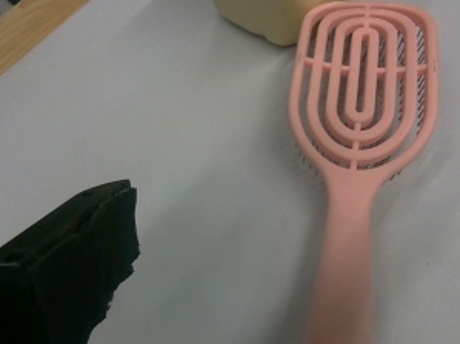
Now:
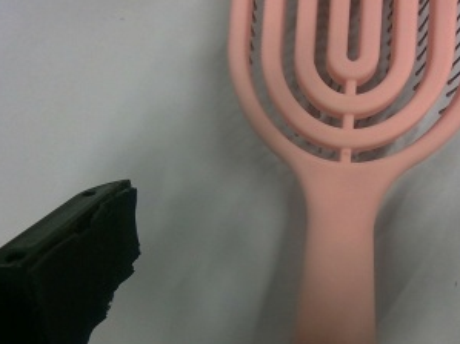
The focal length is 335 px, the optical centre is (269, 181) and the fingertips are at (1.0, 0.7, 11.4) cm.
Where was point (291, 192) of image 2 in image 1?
[317, 196]
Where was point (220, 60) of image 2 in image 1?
[274, 115]
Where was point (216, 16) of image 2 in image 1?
[274, 90]
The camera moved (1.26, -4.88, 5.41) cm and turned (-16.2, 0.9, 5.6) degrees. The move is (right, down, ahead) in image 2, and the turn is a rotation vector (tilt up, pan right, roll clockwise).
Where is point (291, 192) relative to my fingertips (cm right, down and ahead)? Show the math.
Match in image 1: (317, 196)
Lens distortion: small
With the camera's turn undone = (317, 196) rotated by (16.2, -0.9, -5.6) degrees = (309, 95)
Disparity in y = 95 − 192 = -97 px
Pixels from centre = 95 − 181 = -86 px
Depth = (focal length × move down − pixels from centre × move ahead) ÷ disparity = (335 × (-4.88) − (-86) × 5.41) ÷ (-97) = (-1634.8 − (-465.26)) ÷ (-97) = -1169.54 ÷ (-97) = 12.1 cm
Right of the camera = (x − centre x) × depth ÷ focal length = (291 − 269) × 12.1 ÷ 335 = 0.8 cm
Down from the camera = (y − centre y) × depth ÷ focal length = (192 − 181) × 12.1 ÷ 335 = 0.4 cm
From the fingertips = (right, down, depth) − fingertips = (0.8, 0.4, 12.1) − (1.0, 0.7, 11.4) = (-0.2, -0.3, 0.7) cm
If I closed now, would that point be between the fingertips? maybe
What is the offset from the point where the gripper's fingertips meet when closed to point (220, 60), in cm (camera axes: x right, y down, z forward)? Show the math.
Match in image 1: (274, 115)
Lens distortion: small
With the camera's turn undone = (274, 115) rotated by (16.2, -0.9, -5.6) degrees = (257, 8)
Disparity in y = 8 − 60 = -52 px
Pixels from centre = 8 − 181 = -173 px
Depth = (focal length × move down − pixels from centre × move ahead) ÷ disparity = (335 × (-4.88) − (-173) × 5.41) ÷ (-52) = (-1634.8 − (-935.93)) ÷ (-52) = -698.87 ÷ (-52) = 13.4 cm
Right of the camera = (x − centre x) × depth ÷ focal length = (220 − 269) × 13.4 ÷ 335 = -2.0 cm
Down from the camera = (y − centre y) × depth ÷ focal length = (60 − 181) × 13.4 ÷ 335 = -4.8 cm
From the fingertips = (right, down, depth) − fingertips = (-2.0, -4.8, 13.4) − (1.0, 0.7, 11.4) = (-3.0, -5.5, 2.0) cm
If I closed now, would that point be between the fingertips? no
